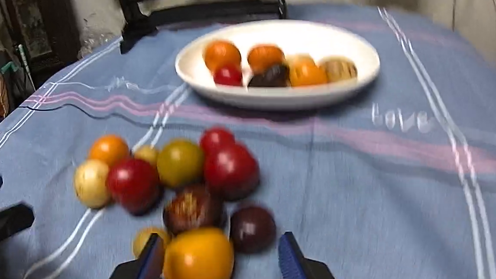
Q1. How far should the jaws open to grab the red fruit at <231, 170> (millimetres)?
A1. 37 millimetres.

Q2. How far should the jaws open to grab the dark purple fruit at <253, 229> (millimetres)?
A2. 27 millimetres.

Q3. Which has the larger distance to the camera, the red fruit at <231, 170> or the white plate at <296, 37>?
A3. The white plate.

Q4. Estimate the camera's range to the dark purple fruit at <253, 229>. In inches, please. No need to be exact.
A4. 6 inches.

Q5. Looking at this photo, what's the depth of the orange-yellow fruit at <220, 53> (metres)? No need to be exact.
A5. 0.29 metres.

